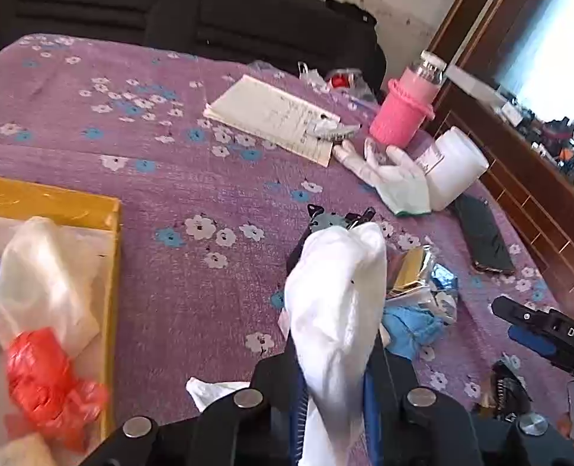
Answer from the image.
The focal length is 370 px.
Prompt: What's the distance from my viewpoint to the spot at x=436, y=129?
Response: 1407 mm

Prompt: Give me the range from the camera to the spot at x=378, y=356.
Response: 97 mm

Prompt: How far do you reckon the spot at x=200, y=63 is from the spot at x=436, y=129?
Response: 1132 mm

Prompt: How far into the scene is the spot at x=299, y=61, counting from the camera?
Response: 1433 mm

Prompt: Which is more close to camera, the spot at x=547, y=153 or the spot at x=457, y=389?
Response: the spot at x=457, y=389

